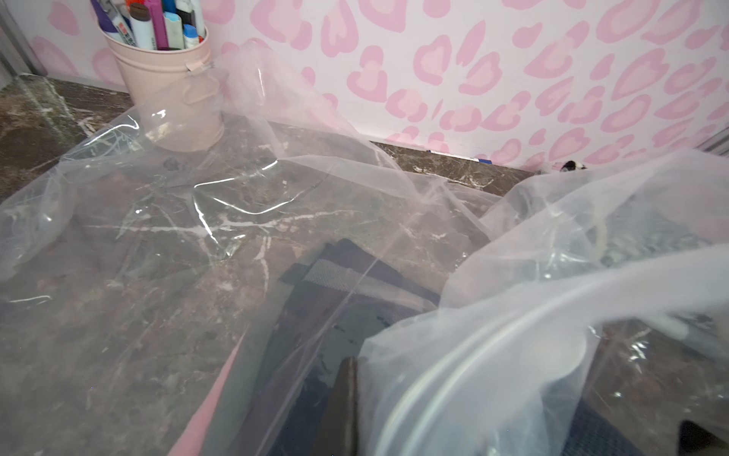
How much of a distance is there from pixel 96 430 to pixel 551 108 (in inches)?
27.46

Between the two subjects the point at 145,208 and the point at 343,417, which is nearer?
the point at 343,417

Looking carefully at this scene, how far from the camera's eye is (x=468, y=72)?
0.404 m

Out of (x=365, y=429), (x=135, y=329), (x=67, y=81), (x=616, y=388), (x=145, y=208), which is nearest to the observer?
(x=365, y=429)

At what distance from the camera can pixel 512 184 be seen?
0.491m

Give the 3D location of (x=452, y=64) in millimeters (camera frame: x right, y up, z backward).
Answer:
(149, 237, -395)

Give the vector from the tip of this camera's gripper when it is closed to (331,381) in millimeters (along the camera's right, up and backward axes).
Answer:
(-21, -72, -121)

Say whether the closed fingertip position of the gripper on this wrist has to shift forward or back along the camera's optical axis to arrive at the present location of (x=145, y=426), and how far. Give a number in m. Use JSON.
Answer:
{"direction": "forward", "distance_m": 0.096}

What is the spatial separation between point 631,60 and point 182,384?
0.716 m

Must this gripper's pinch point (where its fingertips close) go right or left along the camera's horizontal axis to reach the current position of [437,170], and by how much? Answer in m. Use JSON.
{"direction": "right", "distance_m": 0.146}

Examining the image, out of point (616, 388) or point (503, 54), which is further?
point (503, 54)

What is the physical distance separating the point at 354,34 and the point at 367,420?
1.366 feet

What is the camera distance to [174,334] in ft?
0.741

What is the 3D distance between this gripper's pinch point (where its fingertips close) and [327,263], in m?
0.200

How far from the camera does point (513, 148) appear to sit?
52.4cm

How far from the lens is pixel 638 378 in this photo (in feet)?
1.079

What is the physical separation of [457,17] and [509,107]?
0.185 metres

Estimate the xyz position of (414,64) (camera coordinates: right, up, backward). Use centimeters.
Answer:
(8.9, 23.4, -39.0)

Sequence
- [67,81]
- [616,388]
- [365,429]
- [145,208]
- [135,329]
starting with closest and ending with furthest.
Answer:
[365,429]
[135,329]
[145,208]
[616,388]
[67,81]

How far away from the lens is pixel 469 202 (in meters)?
0.417

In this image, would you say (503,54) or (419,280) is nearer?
(419,280)

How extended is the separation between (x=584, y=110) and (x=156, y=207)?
69.1cm

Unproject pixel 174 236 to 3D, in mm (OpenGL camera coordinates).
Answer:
(-193, -9, -270)

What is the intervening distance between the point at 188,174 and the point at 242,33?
0.638ft

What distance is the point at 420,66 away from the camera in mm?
394

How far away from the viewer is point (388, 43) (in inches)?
14.46

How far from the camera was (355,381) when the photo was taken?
0.079m
